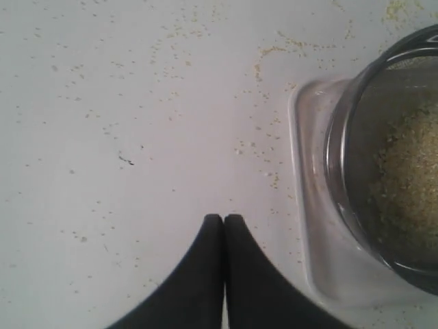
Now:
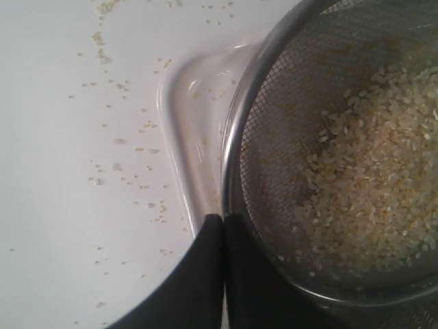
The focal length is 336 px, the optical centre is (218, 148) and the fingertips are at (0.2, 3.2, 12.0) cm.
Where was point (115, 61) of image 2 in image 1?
[264, 81]
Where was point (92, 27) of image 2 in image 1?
[255, 61]
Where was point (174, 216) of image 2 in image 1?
[283, 185]
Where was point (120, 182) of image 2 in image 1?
[253, 155]
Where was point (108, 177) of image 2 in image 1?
[246, 150]
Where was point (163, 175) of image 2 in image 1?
[280, 154]
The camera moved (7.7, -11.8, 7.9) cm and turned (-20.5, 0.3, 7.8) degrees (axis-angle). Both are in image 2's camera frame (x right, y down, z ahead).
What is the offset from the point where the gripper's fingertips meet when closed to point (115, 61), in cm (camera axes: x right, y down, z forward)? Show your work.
In image 1: (264, 81)
Lens distortion: small
Corrected for the turn = (264, 81) rotated by (20.5, -0.3, -7.8) degrees = (249, -67)
Disparity in x = 249 - 115 = 134 px
Pixels from centre = 249 - 218 = 31 px
Depth = (focal length * move right - pixels from centre * move ahead) / disparity = (336 * 7.7 - 31 * 7.9) / 134 = (2587.2 - 244.9) / 134 = 2342.3 / 134 = 17.5 cm
Right of the camera = (x - centre x) * depth / focal length = (115 - 218) * 17.5 / 336 = -5.4 cm
Down from the camera = (y - centre y) * depth / focal length = (61 - 148) * 17.5 / 336 = -4.5 cm
Offset = (right, down, depth) - fingertips = (-5.4, -4.5, 17.5) - (0.2, 3.2, 12.0) = (-5.6, -7.7, 5.5) cm
If I closed now, would that point be between the fingertips? no
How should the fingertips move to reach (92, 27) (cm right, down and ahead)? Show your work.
In image 1: (255, 61)
Lens distortion: small
Corrected for the turn = (255, 61) rotated by (20.5, -0.3, -7.8) degrees = (236, -92)
Disparity in x = 236 - 92 = 144 px
Pixels from centre = 236 - 218 = 18 px
Depth = (focal length * move right - pixels from centre * move ahead) / disparity = (336 * 7.7 - 18 * 7.9) / 144 = (2587.2 - 142.2) / 144 = 2445 / 144 = 17.0 cm
Right of the camera = (x - centre x) * depth / focal length = (92 - 218) * 17.0 / 336 = -6.4 cm
Down from the camera = (y - centre y) * depth / focal length = (27 - 148) * 17.0 / 336 = -6.1 cm
Offset = (right, down, depth) - fingertips = (-6.4, -6.1, 17.0) - (0.2, 3.2, 12.0) = (-6.6, -9.3, 5.0) cm
If I closed now, would that point be between the fingertips? no
